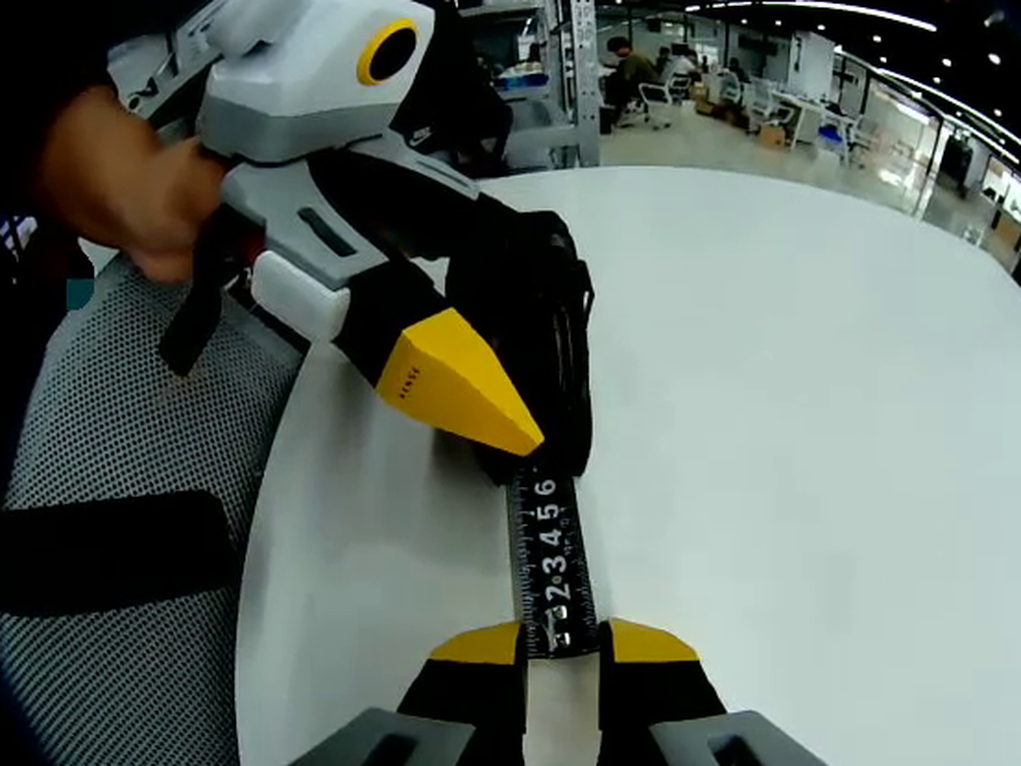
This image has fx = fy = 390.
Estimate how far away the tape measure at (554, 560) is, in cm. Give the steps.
True span ~ 2.3 cm
Endpoints: (514, 567), (585, 555)
Span in pixels = sqrt((585 - 514)**2 + (567 - 555)**2) = 72 px
Distance = focal length * true span / span in pixels = 390 * 2.3 / 72 = 12.5 cm
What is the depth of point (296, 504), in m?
0.162
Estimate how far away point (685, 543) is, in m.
0.142
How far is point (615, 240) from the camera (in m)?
0.266
